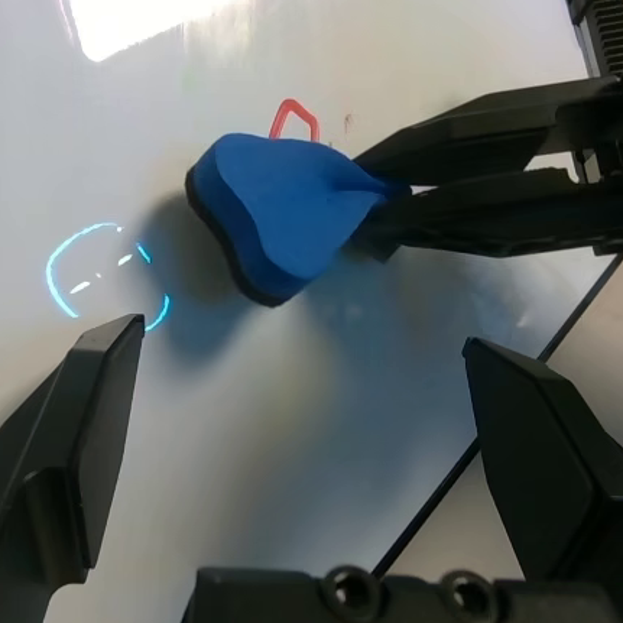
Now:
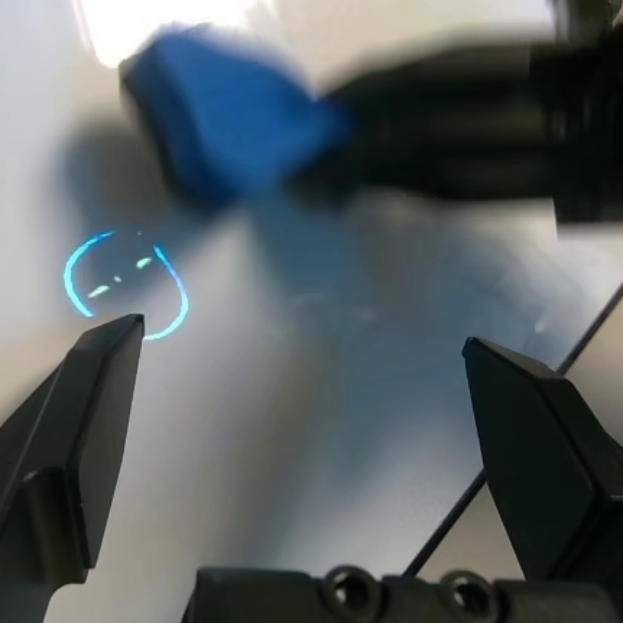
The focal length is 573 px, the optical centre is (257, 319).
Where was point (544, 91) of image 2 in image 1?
moved
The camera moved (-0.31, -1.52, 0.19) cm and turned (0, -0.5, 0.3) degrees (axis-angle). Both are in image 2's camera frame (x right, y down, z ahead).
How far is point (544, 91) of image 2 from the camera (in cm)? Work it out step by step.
In image 1: it moved, so can't triangulate
Estimated depth: about 14.8 cm
